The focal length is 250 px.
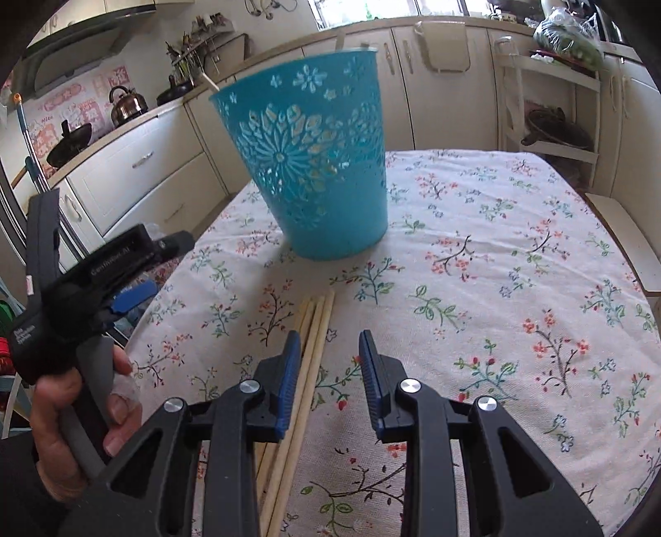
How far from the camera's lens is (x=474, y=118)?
73.5cm

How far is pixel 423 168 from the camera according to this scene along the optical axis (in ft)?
0.985

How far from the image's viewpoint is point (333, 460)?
4.18 inches

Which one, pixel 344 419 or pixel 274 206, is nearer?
pixel 344 419

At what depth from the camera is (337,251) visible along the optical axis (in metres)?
0.211

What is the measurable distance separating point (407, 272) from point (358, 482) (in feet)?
0.480

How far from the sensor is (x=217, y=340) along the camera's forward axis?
0.606 ft

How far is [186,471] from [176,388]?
0.140 m

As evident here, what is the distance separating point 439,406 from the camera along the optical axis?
67 millimetres

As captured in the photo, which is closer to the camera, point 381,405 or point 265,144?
point 381,405

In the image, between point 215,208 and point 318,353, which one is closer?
point 318,353

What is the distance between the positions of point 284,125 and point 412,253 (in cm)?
13.7

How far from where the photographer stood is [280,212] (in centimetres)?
19.5

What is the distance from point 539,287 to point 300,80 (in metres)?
0.208

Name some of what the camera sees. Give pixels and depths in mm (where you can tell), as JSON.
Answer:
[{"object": "teal cut-out basket", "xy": [314, 165], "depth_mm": 152}, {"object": "flowered tablecloth", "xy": [496, 248], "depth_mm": 178}, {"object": "white shelf cart", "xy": [550, 108]}]

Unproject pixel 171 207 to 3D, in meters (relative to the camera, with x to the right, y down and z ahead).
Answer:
(-0.810, -0.350, 1.075)

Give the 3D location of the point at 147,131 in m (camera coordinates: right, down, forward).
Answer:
(-0.893, -0.709, 0.843)

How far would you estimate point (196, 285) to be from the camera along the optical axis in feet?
0.798
